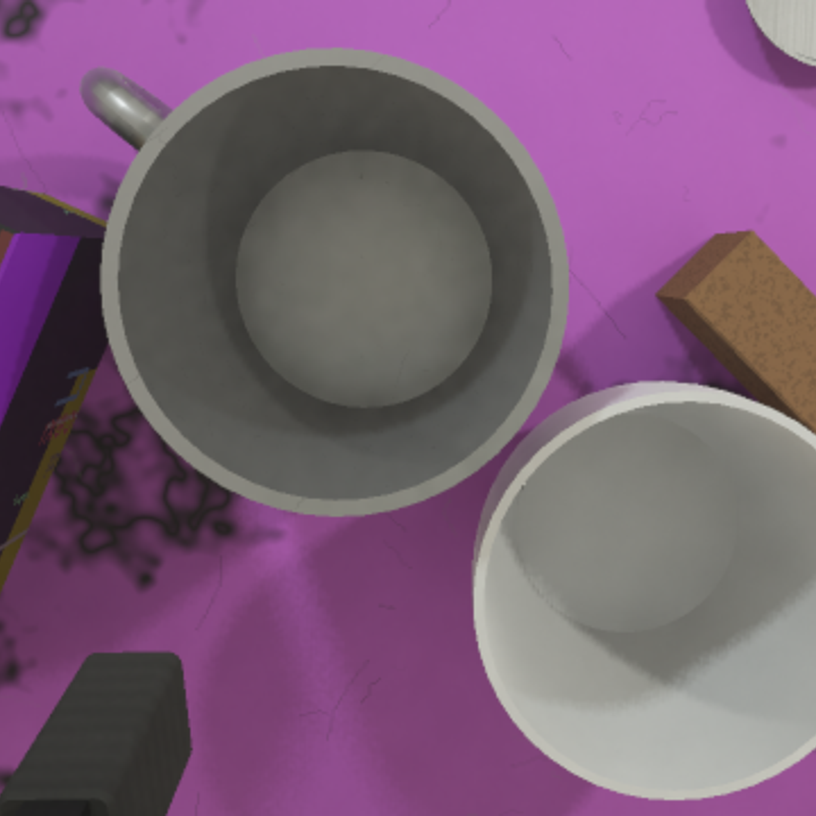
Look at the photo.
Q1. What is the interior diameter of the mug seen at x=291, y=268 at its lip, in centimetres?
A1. 8.9 cm

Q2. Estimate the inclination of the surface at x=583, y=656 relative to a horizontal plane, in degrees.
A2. 73 degrees

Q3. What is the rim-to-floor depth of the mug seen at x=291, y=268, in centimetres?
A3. 9.8 cm

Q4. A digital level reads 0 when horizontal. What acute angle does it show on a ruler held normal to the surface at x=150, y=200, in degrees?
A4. 4 degrees

